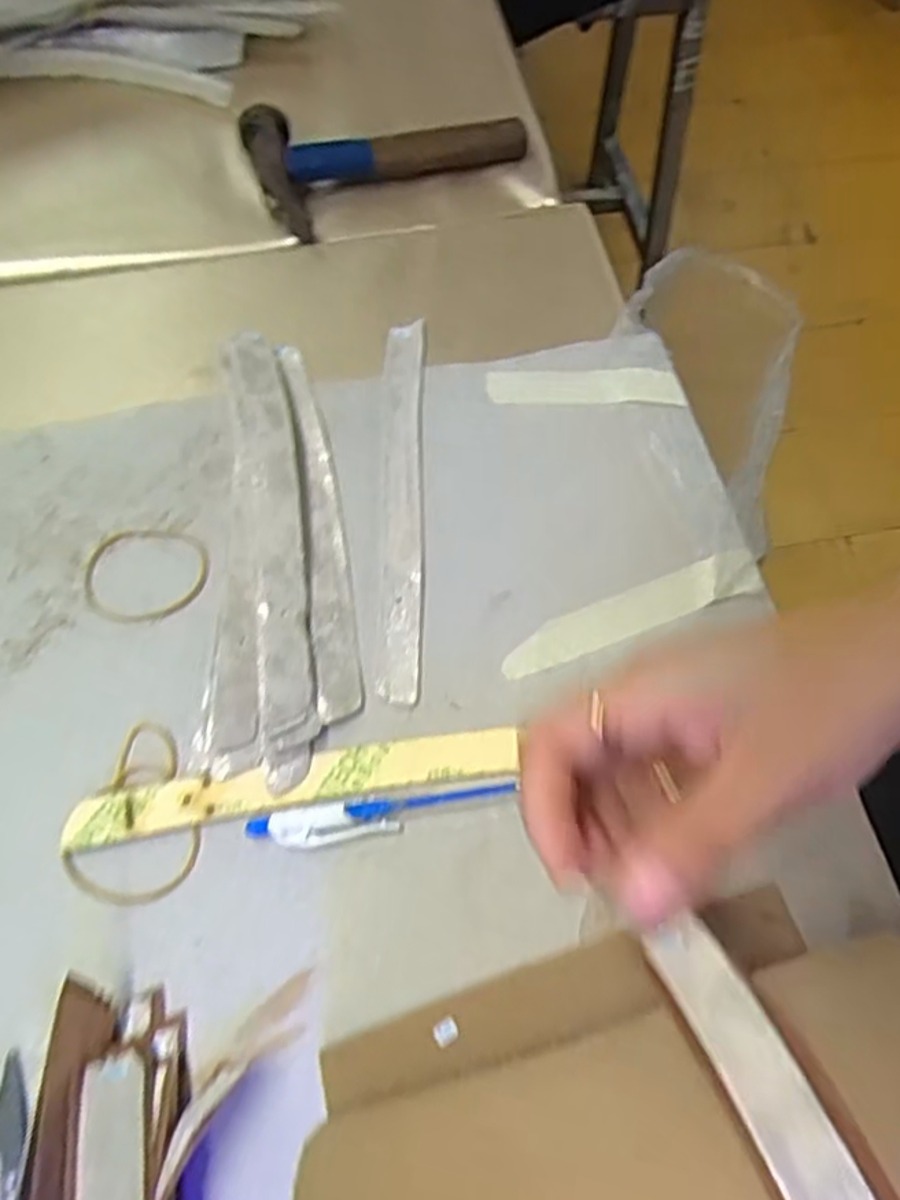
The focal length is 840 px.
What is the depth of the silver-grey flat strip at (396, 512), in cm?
38.3
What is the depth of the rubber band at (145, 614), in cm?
36.4
